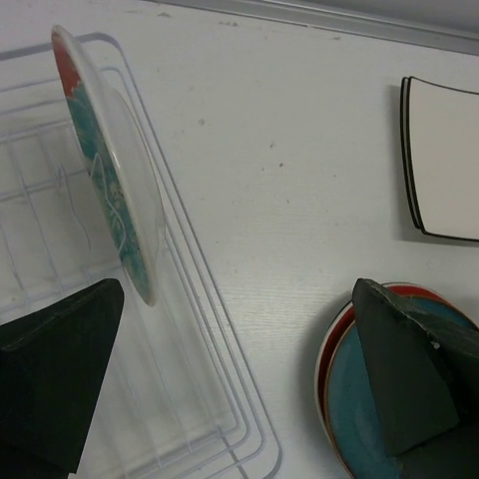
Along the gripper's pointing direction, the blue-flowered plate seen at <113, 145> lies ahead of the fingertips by 9.1 centimeters.
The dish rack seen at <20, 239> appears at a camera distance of 38.8 centimeters.
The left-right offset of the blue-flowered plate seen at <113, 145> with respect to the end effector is 6.7 centimeters left.
